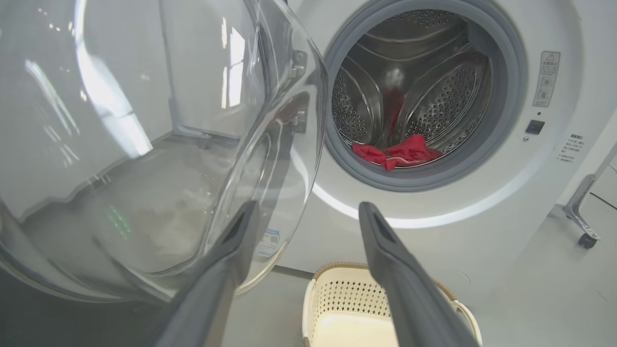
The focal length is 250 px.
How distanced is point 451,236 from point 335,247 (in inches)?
9.10

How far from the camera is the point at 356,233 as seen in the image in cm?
51.2

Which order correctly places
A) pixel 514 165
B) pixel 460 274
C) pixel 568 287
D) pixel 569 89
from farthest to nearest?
pixel 568 287 > pixel 460 274 > pixel 514 165 > pixel 569 89

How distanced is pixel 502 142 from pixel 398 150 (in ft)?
0.59

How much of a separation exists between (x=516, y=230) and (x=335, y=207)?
1.094 feet

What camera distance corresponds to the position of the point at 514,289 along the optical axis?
25.57 inches

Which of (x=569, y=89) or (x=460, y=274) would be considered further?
(x=460, y=274)

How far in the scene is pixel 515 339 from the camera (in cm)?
52.9

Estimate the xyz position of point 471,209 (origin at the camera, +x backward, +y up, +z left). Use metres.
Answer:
(-0.444, -0.067, -0.298)

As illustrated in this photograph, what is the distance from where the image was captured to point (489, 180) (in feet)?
1.38

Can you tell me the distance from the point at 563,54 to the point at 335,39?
1.032 ft

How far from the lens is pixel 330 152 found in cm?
45.9

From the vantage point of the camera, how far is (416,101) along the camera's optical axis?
2.195 ft

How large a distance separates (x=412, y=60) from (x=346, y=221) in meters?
0.45

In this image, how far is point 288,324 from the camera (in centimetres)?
52.5

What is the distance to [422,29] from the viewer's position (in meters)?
0.55

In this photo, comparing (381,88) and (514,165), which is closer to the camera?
(514,165)

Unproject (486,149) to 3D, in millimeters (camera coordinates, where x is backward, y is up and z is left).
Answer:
(-394, 38, -292)

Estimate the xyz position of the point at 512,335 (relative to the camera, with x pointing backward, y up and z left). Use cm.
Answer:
(-53.6, -36.8, -46.2)

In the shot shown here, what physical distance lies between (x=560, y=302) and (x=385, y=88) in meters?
0.75

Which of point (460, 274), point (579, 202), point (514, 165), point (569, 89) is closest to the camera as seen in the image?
point (569, 89)

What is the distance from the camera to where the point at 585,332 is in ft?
1.81

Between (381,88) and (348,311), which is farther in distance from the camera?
(381,88)
